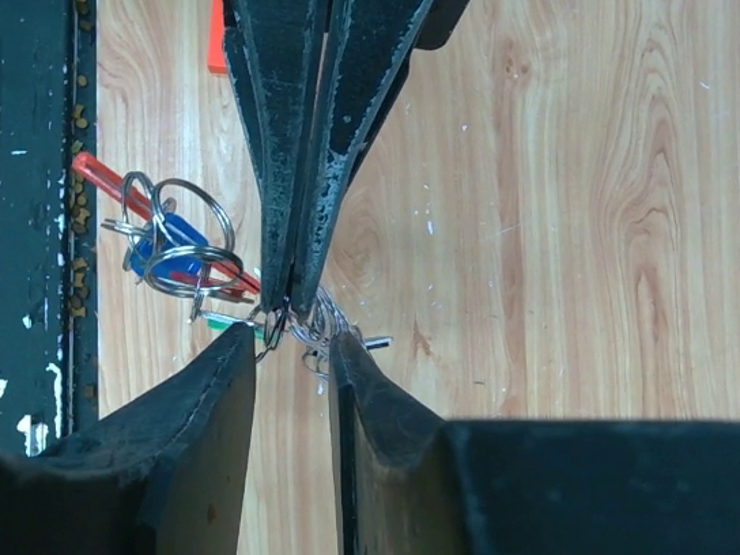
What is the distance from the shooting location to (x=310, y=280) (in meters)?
0.13

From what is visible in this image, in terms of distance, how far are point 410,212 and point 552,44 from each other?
0.15 m

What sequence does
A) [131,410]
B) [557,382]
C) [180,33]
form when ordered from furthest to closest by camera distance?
[557,382]
[180,33]
[131,410]

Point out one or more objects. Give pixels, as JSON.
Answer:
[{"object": "grey chain", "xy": [331, 325]}, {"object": "green tag", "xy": [223, 324]}, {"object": "red strap", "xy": [109, 177]}, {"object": "blue-tagged key", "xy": [154, 246]}]

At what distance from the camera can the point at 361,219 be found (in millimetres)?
377

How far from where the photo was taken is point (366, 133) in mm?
117

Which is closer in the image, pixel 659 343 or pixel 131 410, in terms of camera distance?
pixel 131 410

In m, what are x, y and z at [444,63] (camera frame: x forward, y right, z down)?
(0.390, 0.048, -0.142)

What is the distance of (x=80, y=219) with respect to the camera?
0.35 metres

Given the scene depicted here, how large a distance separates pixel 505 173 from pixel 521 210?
0.087ft

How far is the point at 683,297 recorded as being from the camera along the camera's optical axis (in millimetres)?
415

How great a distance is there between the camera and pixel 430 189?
0.39 m

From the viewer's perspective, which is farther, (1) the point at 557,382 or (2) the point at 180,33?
(1) the point at 557,382

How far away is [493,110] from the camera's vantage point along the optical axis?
1.295 ft

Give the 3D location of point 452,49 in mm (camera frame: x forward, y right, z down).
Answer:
(391, 54, -151)

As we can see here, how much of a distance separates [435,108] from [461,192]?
5.8cm

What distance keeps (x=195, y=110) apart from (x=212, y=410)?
30.8 centimetres

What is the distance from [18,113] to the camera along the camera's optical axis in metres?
0.34
